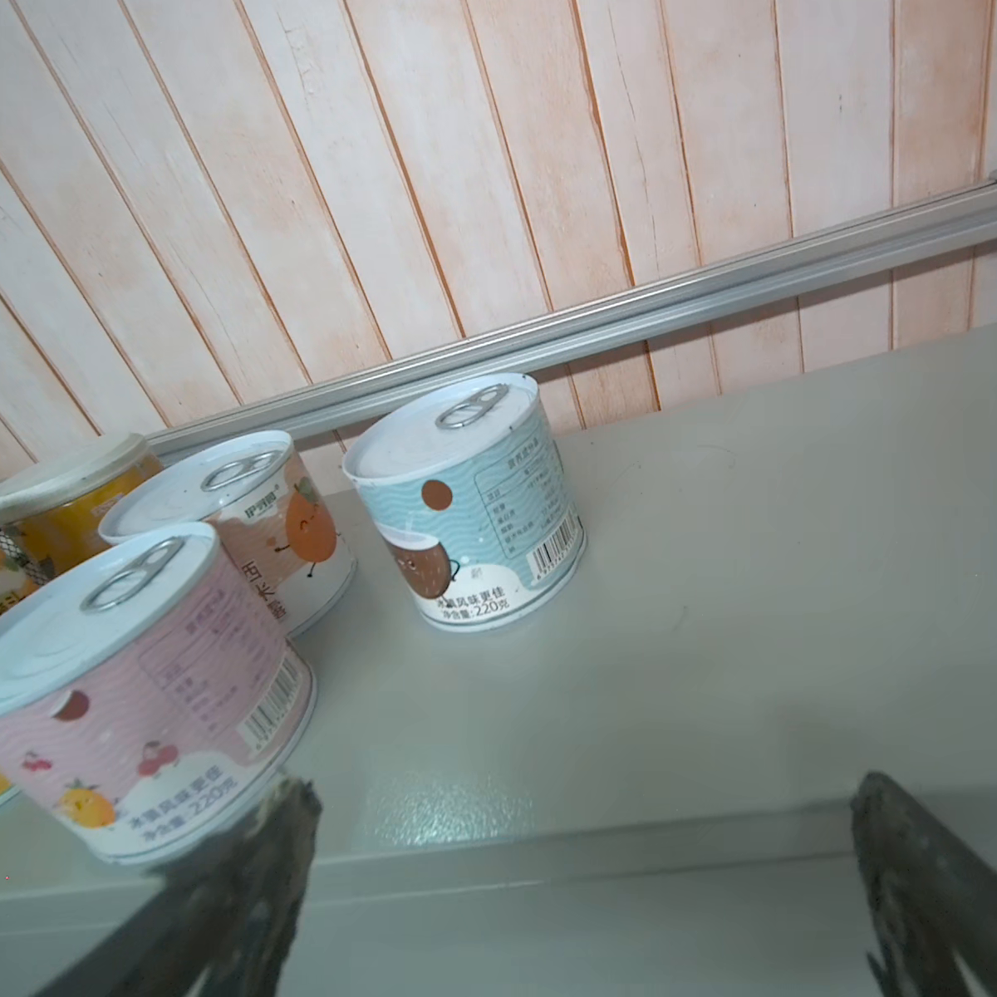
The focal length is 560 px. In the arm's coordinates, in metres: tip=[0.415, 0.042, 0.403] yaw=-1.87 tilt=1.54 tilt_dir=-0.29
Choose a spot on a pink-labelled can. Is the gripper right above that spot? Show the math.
Pink-labelled can: pixel (132, 694)
Going straight down, the gripper lands at: (630, 933)
Offset right in the image ≈ -0.118 m
Offset up in the image ≈ 0.047 m
Image right, in the arm's axes = (cos(yaw), sin(yaw)) = (cos(-1.87), sin(-1.87)) = (-0.295, -0.956)
Image up, in the arm's axes = (-sin(yaw), cos(yaw)) = (0.956, -0.295)
Move = offset right · image right + offset up · image up = -0.118 · (-0.295, -0.956) + 0.047 · (0.956, -0.295) = (0.080, 0.099) m
Goal = tip + move = (0.415, 0.042) + (0.080, 0.099) = (0.495, 0.141) m
Length of the move = √(0.080² + 0.099²) = 0.127 m
Lined up (within 0.02 m)? 0.127 ≥ 0.02, so no
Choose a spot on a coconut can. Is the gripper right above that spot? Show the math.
Coconut can: pixel (454, 469)
Going straight down, the gripper lands at: (630, 933)
Offset right in the image ≈ -0.031 m
Offset up in the image ≈ 0.097 m
Image right, in the arm's axes = (cos(yaw), sin(yaw)) = (cos(-1.87), sin(-1.87)) = (-0.295, -0.956)
Image up, in the arm's axes = (-sin(yaw), cos(yaw)) = (0.956, -0.295)
Move = offset right · image right + offset up · image up = -0.031 · (-0.295, -0.956) + 0.097 · (0.956, -0.295) = (0.102, 0.001) m
Goal = tip + move = (0.415, 0.042) + (0.102, 0.001) = (0.517, 0.043) m
Length of the move = √(0.102² + 0.001²) = 0.102 m
Lined up (within 0.02 m)? 0.102 ≥ 0.02, so no
